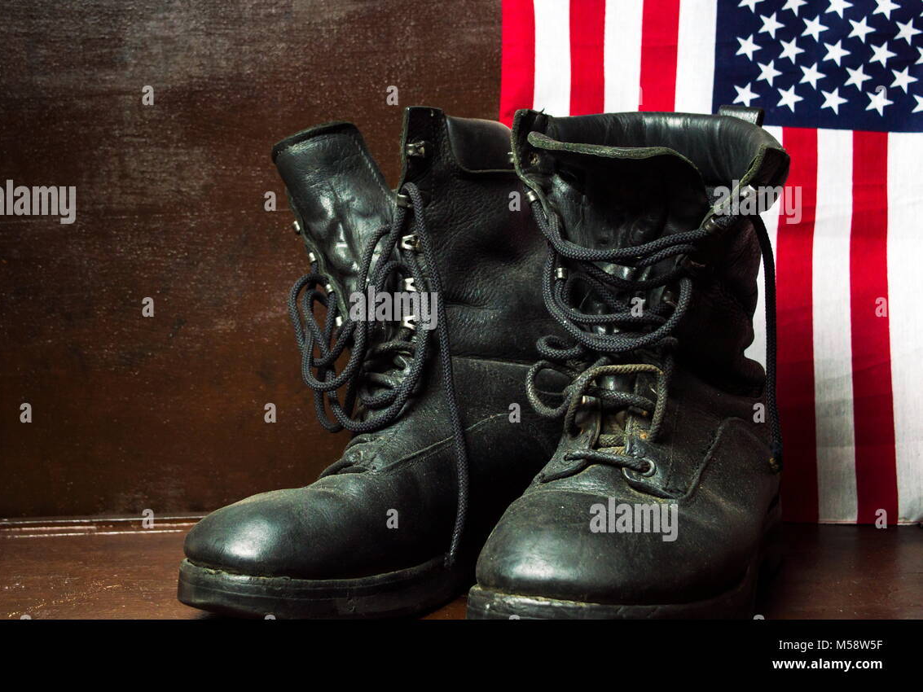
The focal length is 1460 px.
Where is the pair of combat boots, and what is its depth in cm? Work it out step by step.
Position in the image: (505, 421)
Edge pixels: (288, 616), (763, 133)
Apparent size = √((763 − 288)² + (616 − 133)²) = 677 px
True size ≈ 31.4 cm
Distance = focal length × true size / apparent size = 1460 × 31.4 / 677 = 67.7 cm
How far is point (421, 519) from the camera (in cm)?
68.8
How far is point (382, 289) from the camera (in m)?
0.72
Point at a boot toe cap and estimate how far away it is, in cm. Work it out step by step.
Position in the image: (599, 558)
Edge pixels: (485, 546), (741, 571)
Apparent size = √((741 − 485)² + (571 − 546)²) = 257 px
True size ≈ 10.5 cm
Distance = focal length × true size / apparent size = 1460 × 10.5 / 257 = 59.6 cm
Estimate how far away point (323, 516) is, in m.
0.66
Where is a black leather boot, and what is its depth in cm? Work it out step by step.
Position in the image: (646, 371)
Edge pixels: (629, 617), (662, 113)
Apparent size = √((662 − 629)² + (617 − 113)²) = 505 px
True size ≈ 22.6 cm
Distance = focal length × true size / apparent size = 1460 × 22.6 / 505 = 65.3 cm
